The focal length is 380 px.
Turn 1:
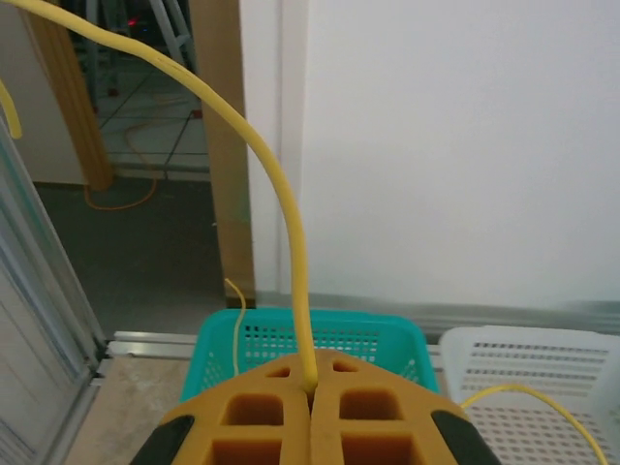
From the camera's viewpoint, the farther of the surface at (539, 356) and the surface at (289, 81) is the surface at (539, 356).
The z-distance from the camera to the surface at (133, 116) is 276.1cm.
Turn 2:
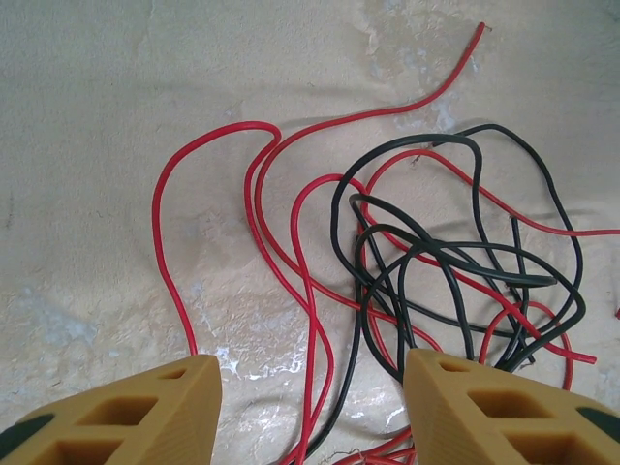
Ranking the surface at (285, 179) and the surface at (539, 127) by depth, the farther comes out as the surface at (539, 127).
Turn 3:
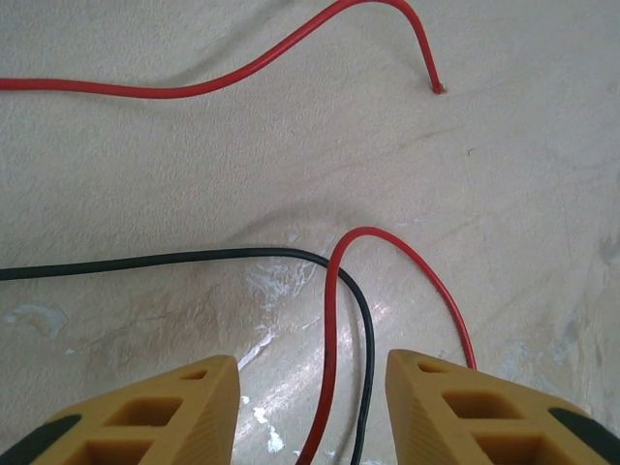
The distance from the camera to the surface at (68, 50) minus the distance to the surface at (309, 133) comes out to -3.0cm.
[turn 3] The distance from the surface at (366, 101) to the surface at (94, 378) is 14.0cm.
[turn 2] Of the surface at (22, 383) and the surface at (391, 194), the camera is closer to the surface at (22, 383).
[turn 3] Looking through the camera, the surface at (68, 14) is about 11.6cm away.
